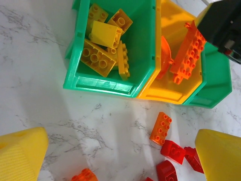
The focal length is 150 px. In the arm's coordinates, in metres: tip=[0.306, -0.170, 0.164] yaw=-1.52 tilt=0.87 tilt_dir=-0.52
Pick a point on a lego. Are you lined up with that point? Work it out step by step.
Lego: pixel (187, 52)
Going straight down, the gripper lands at: (67, 123)
Offset right in the picture ≈ 0.161 m
Offset up in the picture ≈ 0.119 m
Picture right, in the arm's axes = (cos(yaw), sin(yaw)) = (cos(-1.52), sin(-1.52)) = (0.051, -0.999)
Picture up, in the arm's axes = (-sin(yaw), cos(yaw)) = (0.999, 0.051)
Move = offset right * picture right + offset up * picture up = 0.161 * (0.051, -0.999) + 0.119 * (0.999, 0.051) = (0.127, -0.155) m
Target = tip + move = (0.306, -0.170) + (0.127, -0.155) = (0.433, -0.325) m
Distance to move = sqrt(0.127^2 + (-0.155)^2) = 0.200 m
Lined up (within 0.02 m)? 0.200 >= 0.02, so no
